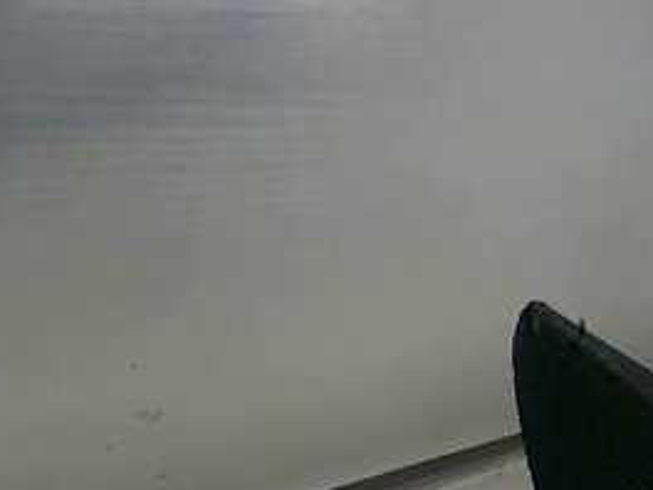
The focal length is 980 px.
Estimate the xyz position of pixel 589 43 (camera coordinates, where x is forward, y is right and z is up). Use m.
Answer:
(0.282, 0.075, 0.058)

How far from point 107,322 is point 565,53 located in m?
0.149

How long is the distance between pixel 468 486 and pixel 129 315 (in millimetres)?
264

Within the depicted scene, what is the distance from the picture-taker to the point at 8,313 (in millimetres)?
237

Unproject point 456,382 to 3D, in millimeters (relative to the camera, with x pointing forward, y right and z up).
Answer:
(404, 52, -56)

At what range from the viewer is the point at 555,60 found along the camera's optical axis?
279 mm

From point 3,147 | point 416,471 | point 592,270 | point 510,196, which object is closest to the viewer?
point 3,147

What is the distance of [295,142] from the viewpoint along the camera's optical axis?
0.809 feet

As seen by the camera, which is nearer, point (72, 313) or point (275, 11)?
point (275, 11)

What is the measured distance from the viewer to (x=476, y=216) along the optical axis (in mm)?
317

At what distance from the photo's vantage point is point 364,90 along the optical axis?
0.246m

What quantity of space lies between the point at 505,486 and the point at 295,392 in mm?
206

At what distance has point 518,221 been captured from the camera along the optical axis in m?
0.334

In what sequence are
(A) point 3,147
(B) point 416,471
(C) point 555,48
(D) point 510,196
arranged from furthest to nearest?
(B) point 416,471, (D) point 510,196, (C) point 555,48, (A) point 3,147

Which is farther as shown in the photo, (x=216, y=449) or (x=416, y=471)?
(x=416, y=471)

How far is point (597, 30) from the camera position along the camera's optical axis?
0.917 ft

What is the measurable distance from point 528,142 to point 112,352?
0.140 meters

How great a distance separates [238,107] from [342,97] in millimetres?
30

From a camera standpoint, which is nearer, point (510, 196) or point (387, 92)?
point (387, 92)

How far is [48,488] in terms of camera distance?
0.303 m

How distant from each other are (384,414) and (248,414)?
0.075m

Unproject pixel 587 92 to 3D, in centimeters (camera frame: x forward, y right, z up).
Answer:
(29.9, 7.9, 4.7)

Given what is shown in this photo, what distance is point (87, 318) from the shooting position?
254mm
